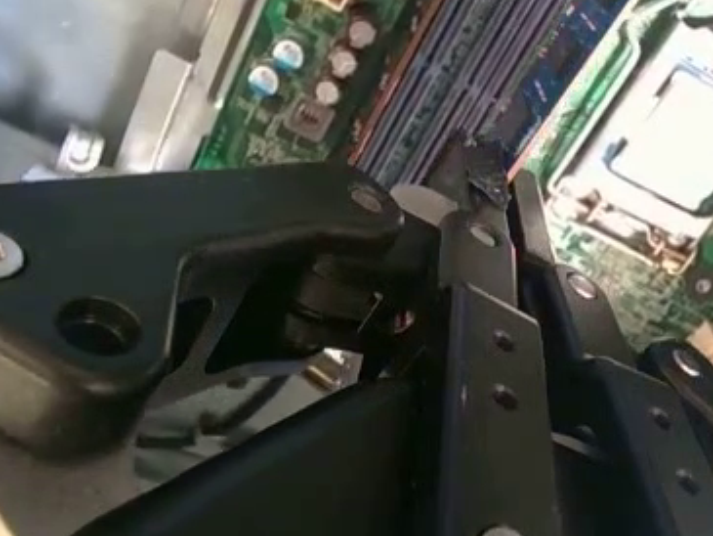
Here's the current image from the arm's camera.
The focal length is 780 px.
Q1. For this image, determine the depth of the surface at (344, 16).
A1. Maybe 0.195 meters.

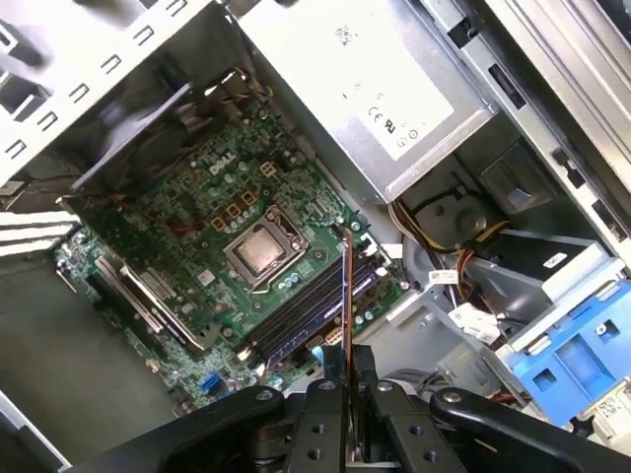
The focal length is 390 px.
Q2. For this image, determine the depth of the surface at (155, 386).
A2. Maybe 0.363 meters.

